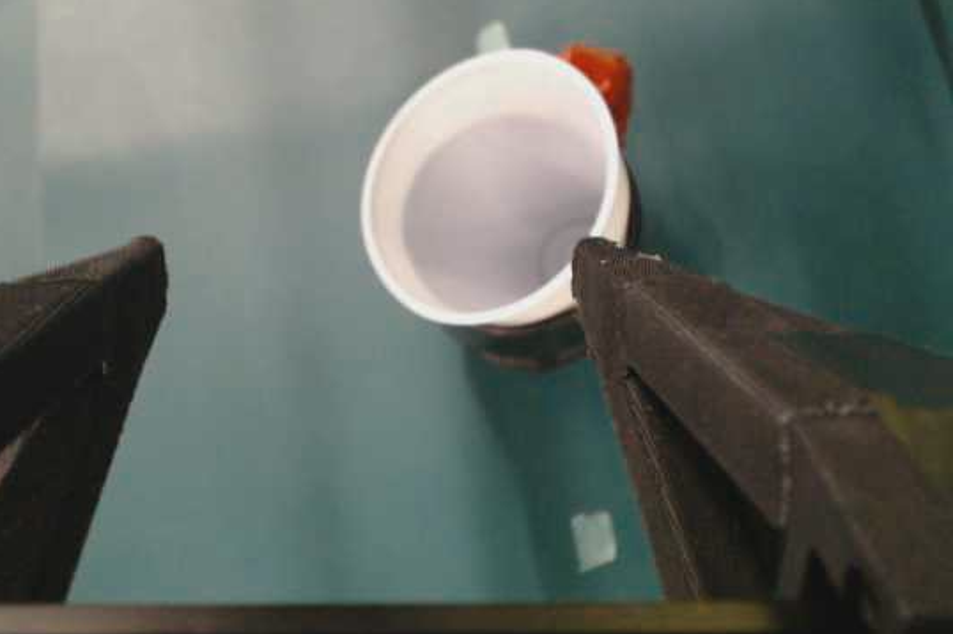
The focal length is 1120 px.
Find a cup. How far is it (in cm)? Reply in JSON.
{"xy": [498, 169], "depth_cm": 35.9}
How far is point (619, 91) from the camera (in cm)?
34.5
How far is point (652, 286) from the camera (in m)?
0.099
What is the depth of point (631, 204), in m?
0.325
